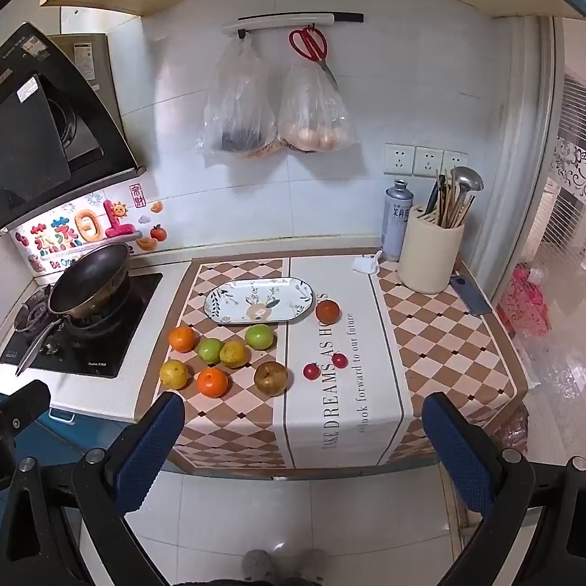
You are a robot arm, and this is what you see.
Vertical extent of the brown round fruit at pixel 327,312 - 4.5 cm
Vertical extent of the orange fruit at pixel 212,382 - 4.8 cm
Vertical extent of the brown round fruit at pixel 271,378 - 5.6 cm
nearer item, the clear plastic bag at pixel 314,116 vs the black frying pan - the clear plastic bag
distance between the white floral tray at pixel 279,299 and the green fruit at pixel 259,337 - 15.6 cm
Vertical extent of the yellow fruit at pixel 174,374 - 5.7 cm
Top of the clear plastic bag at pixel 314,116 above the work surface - 54.6 cm
